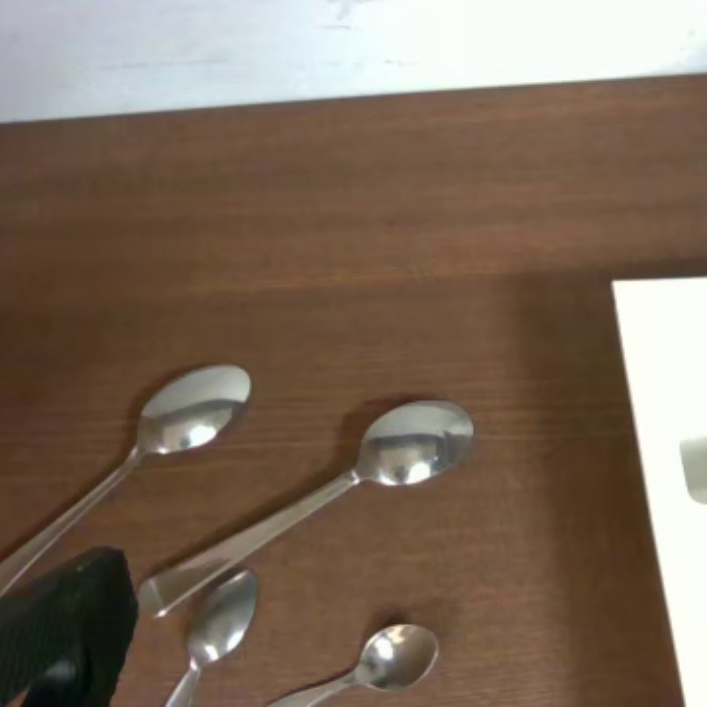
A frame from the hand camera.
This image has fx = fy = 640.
the shiny metal spoon @ 197,403 offset from the fingertips along pointing direction:
23 centimeters
the shiny metal spoon @ 197,403 L/R of the jaws:
left
